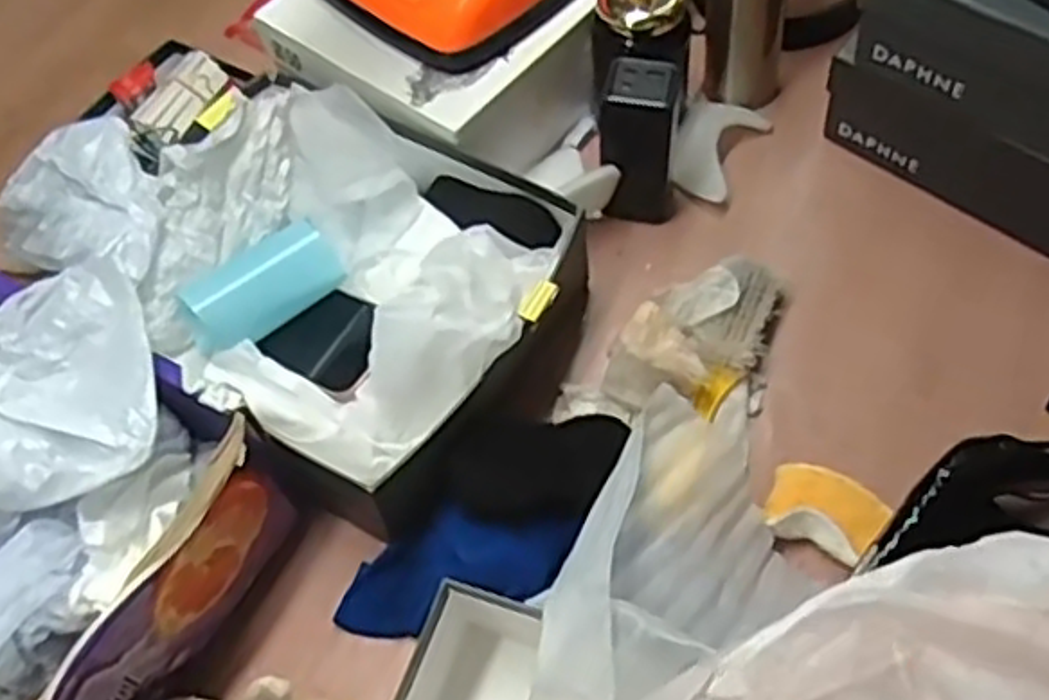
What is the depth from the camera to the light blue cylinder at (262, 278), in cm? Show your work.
Opposite edges: (191, 333), (333, 245)
Real size parallel to the image plane: about 12.0 cm
Size in pixels = sqrt((333 - 191)^2 + (333 - 245)^2) = 167 px
Focal length: about 1040 px
Distance = focal length * real size / size in pixels = 1040 * 12.0 / 167 = 74.7 cm
